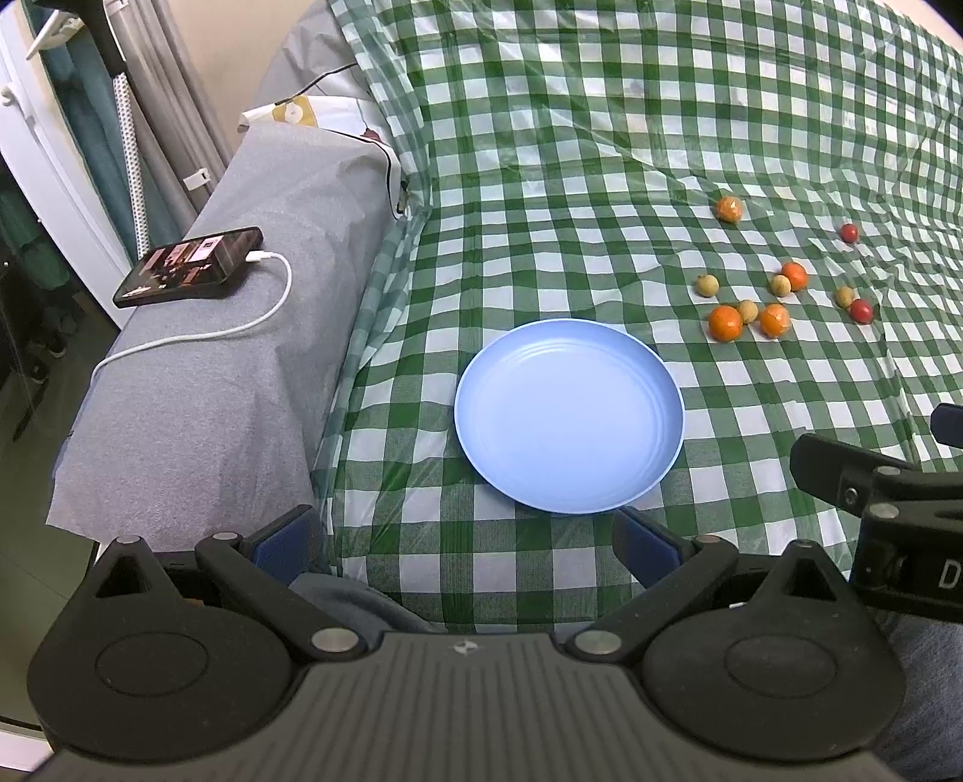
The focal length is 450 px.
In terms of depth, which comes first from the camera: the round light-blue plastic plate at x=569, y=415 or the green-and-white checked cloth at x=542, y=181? the round light-blue plastic plate
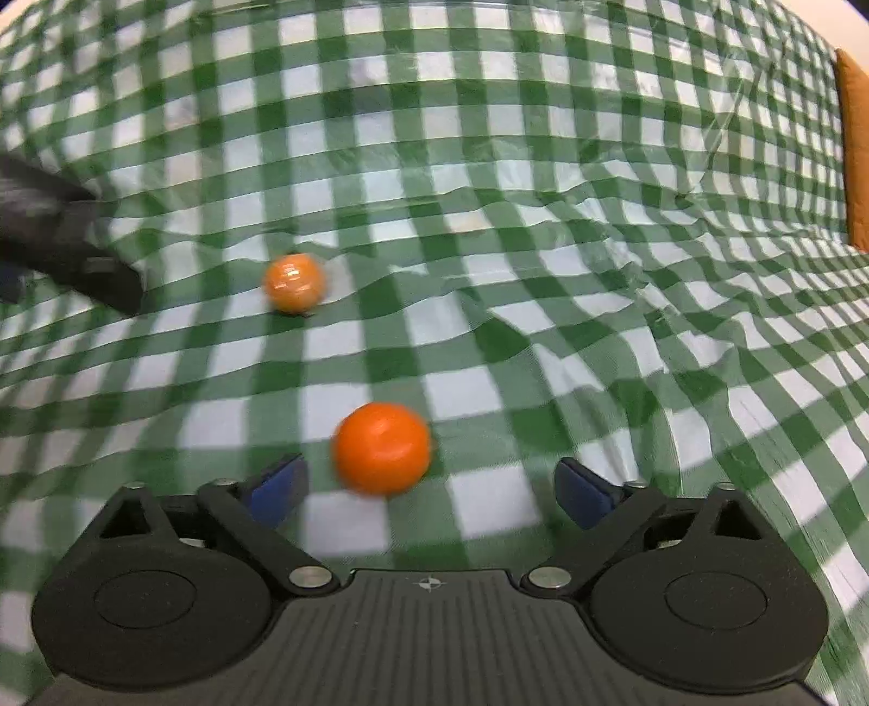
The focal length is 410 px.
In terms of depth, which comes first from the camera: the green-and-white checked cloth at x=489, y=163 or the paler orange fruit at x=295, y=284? the paler orange fruit
